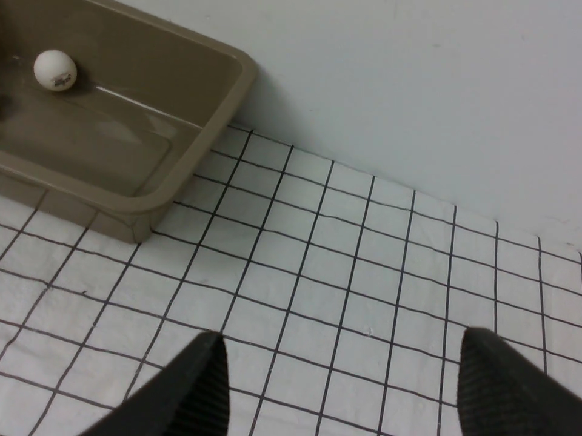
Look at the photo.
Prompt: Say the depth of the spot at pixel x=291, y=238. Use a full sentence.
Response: The distance between the lens and the spot at pixel x=291, y=238 is 538 mm.

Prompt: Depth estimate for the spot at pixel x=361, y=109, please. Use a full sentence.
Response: The distance from the camera to the spot at pixel x=361, y=109 comes out to 560 mm.

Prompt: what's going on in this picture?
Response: a brownish open tray with a small white ball in it sits on a white surface with a dark grid, with two dark, blurry gripper tips at the bottom edge.

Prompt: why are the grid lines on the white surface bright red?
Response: the grid lines are actually dark, not bright red.

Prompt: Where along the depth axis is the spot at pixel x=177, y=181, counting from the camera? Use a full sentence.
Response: The scene depth at the spot at pixel x=177, y=181 is 439 mm.

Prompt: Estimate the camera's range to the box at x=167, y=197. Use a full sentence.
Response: The box at x=167, y=197 is at a depth of 427 mm.

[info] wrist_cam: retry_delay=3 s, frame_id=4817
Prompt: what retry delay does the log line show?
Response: 3 s

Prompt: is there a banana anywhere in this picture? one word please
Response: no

